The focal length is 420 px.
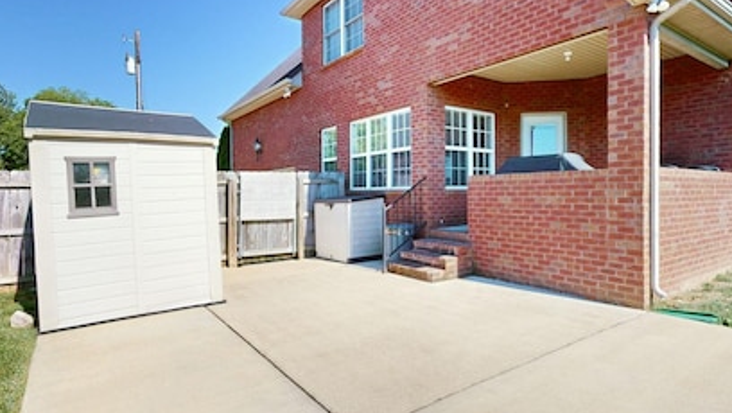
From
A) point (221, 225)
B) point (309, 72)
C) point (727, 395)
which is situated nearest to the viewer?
point (727, 395)

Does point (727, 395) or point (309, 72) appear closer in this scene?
point (727, 395)

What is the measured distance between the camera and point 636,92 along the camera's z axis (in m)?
4.85

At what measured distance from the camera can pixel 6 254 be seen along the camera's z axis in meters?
6.66

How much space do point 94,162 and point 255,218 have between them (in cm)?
394

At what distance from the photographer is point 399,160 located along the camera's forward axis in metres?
9.00

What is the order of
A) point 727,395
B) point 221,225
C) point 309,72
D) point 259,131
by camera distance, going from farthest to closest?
1. point 259,131
2. point 309,72
3. point 221,225
4. point 727,395

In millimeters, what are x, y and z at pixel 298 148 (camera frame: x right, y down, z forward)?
(-2061, -1844, 13121)

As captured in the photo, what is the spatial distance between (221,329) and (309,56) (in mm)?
9496

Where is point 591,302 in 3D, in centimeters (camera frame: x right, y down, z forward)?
(281, 118, 508)

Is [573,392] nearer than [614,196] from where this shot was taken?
Yes

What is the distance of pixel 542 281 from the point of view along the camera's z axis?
19.0ft

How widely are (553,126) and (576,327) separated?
6.07m

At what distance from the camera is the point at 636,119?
15.9 ft

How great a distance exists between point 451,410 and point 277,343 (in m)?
1.98

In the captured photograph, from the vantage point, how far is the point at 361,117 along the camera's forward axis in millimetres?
10026

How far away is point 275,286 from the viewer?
6.58 metres

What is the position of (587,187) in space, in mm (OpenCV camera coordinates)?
(2884, -249, 5255)

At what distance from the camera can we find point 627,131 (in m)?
4.93

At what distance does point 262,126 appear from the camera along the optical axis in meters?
15.8

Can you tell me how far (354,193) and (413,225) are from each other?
2550 millimetres

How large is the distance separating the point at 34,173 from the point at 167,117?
1.63 metres

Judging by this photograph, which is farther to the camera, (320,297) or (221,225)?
(221,225)
